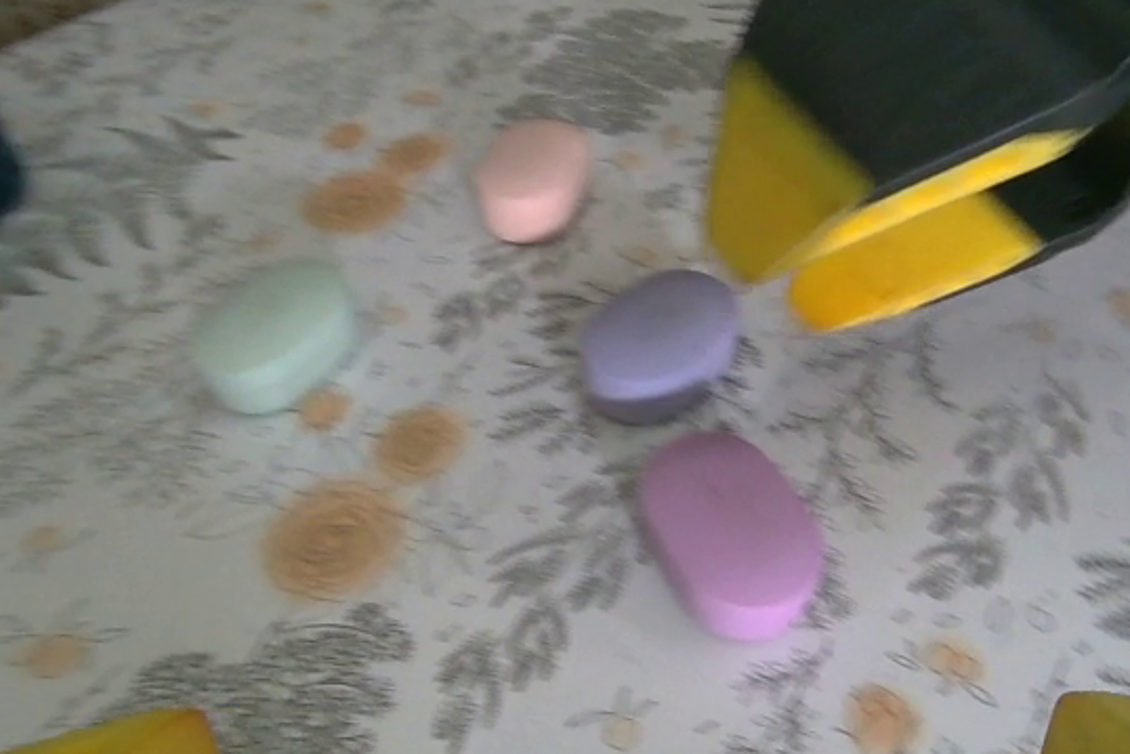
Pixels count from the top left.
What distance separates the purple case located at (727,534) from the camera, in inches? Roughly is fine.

8

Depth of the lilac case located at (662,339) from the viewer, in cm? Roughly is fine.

26

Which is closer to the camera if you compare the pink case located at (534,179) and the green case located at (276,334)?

green case

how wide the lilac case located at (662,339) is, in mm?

59

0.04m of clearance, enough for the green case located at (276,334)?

No

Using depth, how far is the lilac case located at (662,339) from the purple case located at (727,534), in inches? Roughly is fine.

3

